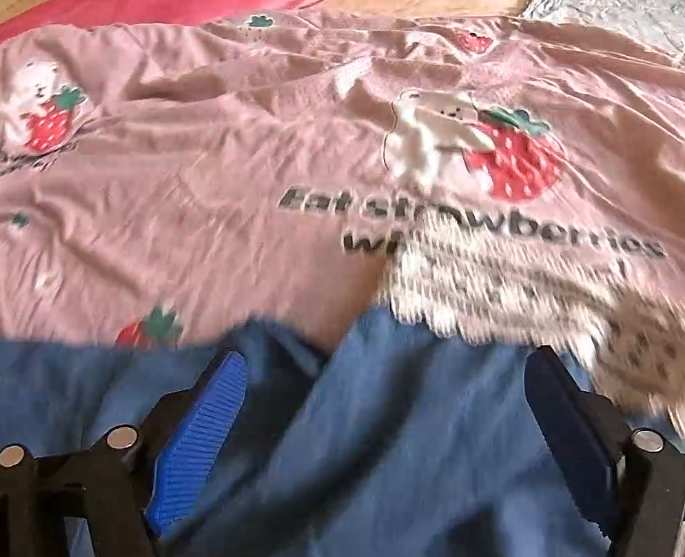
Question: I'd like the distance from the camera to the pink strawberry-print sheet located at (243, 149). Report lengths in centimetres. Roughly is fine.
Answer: 35 cm

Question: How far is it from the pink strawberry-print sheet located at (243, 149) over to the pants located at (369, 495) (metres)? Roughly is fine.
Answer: 0.29 m

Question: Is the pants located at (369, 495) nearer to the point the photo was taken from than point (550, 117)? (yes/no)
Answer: yes

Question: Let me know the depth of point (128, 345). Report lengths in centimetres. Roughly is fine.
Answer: 23 cm

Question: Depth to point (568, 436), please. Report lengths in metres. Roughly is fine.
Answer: 0.08 m

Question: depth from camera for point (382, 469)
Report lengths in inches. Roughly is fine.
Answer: 6 in

